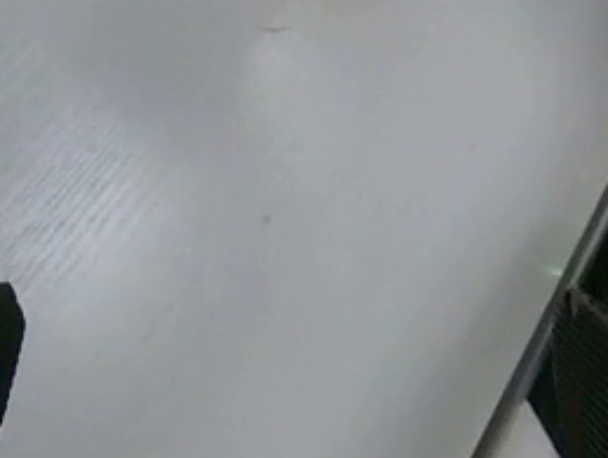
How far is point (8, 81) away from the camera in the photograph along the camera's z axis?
10.69 inches

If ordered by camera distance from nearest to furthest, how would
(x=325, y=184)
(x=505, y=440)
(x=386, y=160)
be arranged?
(x=325, y=184)
(x=386, y=160)
(x=505, y=440)

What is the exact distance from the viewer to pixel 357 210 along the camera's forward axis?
1.284 feet

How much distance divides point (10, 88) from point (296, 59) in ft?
0.400

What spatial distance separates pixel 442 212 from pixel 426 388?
83 mm

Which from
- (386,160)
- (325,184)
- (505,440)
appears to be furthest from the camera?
(505,440)

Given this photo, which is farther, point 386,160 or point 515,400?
point 515,400

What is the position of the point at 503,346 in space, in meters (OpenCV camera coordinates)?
(0.105, 0.061, 0.484)

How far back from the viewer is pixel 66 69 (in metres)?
0.286

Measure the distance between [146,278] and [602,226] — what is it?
330mm

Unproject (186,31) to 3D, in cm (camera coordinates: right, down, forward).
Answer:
(-4.0, -6.8, 31.8)

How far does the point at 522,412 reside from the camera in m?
0.492

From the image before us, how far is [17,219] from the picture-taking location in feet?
0.912

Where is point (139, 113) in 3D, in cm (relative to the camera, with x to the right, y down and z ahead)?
(-5.4, -3.8, 30.6)

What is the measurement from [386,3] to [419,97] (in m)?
0.046

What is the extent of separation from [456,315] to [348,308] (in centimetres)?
8.2

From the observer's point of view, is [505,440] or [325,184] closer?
[325,184]

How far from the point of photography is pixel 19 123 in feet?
0.905

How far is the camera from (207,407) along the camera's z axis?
0.338 m

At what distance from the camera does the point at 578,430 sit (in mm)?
130

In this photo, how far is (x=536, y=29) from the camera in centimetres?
48.3

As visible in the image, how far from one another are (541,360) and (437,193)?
0.447 ft
